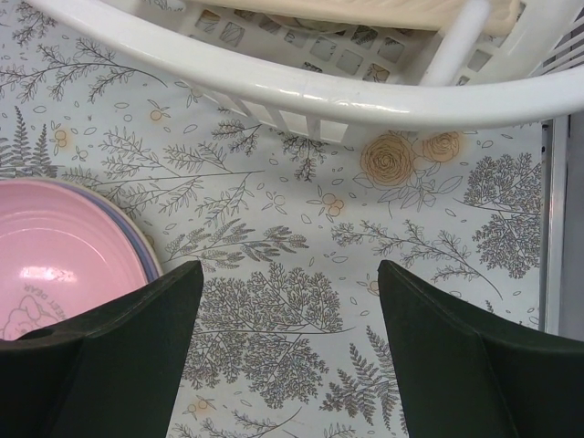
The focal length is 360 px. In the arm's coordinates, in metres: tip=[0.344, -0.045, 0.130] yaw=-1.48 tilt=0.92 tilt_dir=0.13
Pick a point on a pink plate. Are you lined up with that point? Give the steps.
Pink plate: at (67, 260)
Going straight down, the gripper lands at: (299, 256)
Error right in the image ≈ -0.160 m
Error up in the image ≈ -0.003 m
Image right, in the arm's axes = (cos(yaw), sin(yaw)) = (cos(-1.48), sin(-1.48)) = (0.091, -0.996)
Image up, in the arm's axes = (-sin(yaw), cos(yaw)) = (0.996, 0.091)
Move = error right · image right + error up · image up = -0.160 · (0.091, -0.996) + (-0.003) · (0.996, 0.091) = (-0.018, 0.159) m
New position = tip + move = (0.344, -0.045) + (-0.018, 0.159) = (0.326, 0.114) m
Length of the move = √((-0.018)² + 0.159²) = 0.160 m
Lined up (within 0.02 m)? 0.160 ≥ 0.02, so no
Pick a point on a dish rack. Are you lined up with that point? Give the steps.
Dish rack: at (349, 86)
Going straight down, the gripper lands at: (299, 256)
Error right in the image ≈ 0.020 m
Error up in the image ≈ 0.057 m
Image right, in the arm's axes = (cos(yaw), sin(yaw)) = (cos(-1.48), sin(-1.48)) = (0.091, -0.996)
Image up, in the arm's axes = (-sin(yaw), cos(yaw)) = (0.996, 0.091)
Move = error right · image right + error up · image up = 0.020 · (0.091, -0.996) + 0.057 · (0.996, 0.091) = (0.059, -0.015) m
New position = tip + move = (0.344, -0.045) + (0.059, -0.015) = (0.403, -0.060) m
Length of the move = √(0.059² + (-0.015)²) = 0.061 m
Lined up (within 0.02 m)? 0.061 ≥ 0.02, so no
